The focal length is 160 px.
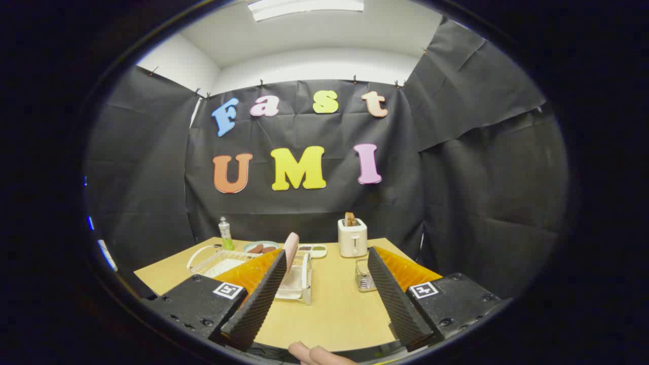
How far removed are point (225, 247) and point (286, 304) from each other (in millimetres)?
563

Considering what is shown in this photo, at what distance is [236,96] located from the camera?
1008 millimetres

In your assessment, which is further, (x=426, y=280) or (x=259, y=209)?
(x=259, y=209)

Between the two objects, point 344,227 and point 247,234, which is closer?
point 344,227

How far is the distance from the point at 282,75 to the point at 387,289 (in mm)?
1650

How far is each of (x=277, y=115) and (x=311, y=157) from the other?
45.4 centimetres

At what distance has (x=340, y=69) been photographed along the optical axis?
3.662ft

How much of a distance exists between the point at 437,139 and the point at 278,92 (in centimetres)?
122.2

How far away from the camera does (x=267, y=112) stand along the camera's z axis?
1024mm

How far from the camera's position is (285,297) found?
1.105ft

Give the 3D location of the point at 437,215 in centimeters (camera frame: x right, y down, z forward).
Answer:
(68.5, 21.0, 85.5)

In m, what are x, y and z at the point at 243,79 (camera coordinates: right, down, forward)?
(-0.830, -1.184, 1.058)

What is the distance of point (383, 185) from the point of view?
106.3 centimetres

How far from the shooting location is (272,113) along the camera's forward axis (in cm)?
102.7

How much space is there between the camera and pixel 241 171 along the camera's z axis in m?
0.986

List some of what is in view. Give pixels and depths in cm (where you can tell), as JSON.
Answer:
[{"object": "pink plate", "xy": [290, 249]}, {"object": "white toaster", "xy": [352, 236], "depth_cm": 67.1}, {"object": "wooden table", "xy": [334, 309]}, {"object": "white dish rack", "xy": [299, 279]}, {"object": "small wire basket", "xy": [363, 276]}]

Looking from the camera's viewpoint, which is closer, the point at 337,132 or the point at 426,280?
the point at 426,280

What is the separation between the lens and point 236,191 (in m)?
0.969
